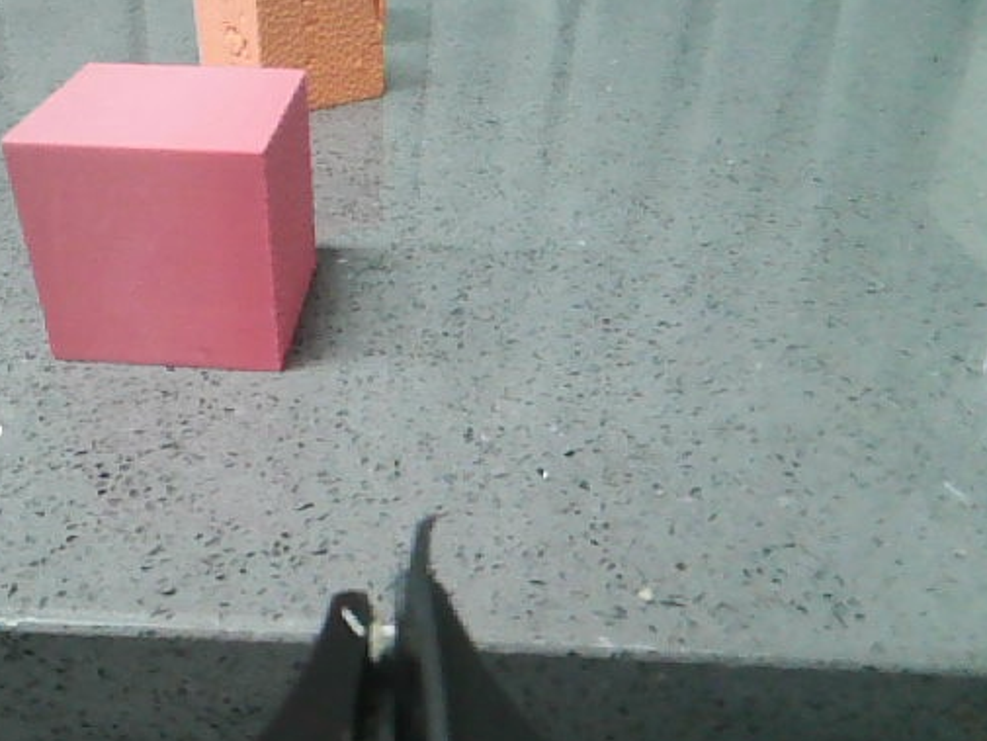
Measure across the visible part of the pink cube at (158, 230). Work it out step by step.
True span ≈ 8.3 cm
Edge pixels: (155, 364), (162, 65)
Span in the image = √((162 - 155)² + (364 - 65)²) = 299 px
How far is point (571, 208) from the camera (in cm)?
33.2
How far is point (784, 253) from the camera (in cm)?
30.2
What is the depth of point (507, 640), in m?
0.178
